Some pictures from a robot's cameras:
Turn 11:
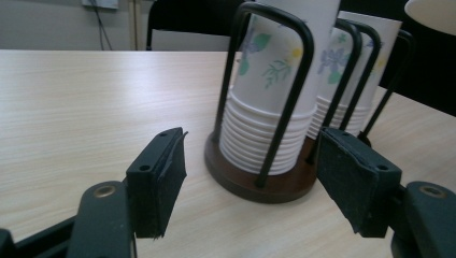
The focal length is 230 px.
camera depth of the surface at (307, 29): 4.7 inches
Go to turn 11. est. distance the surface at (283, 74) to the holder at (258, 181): 3.2 inches
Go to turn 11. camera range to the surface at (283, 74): 6.0 inches
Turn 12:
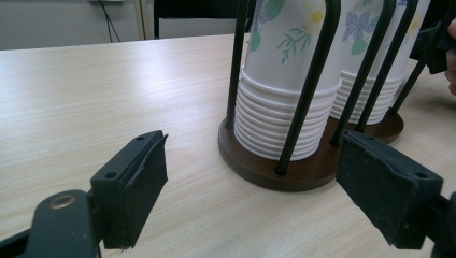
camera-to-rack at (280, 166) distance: 6.2 inches
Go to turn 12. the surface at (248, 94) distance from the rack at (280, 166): 2.1 inches
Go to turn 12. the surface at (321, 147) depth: 7.4 inches
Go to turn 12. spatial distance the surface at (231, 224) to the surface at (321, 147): 3.8 inches
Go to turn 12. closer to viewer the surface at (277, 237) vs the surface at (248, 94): the surface at (277, 237)
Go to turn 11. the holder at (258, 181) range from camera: 6.9 inches
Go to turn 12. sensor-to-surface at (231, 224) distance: 5.6 inches
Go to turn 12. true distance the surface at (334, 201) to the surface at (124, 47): 15.9 inches
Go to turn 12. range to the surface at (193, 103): 10.3 inches
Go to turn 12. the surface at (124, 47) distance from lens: 16.1 inches
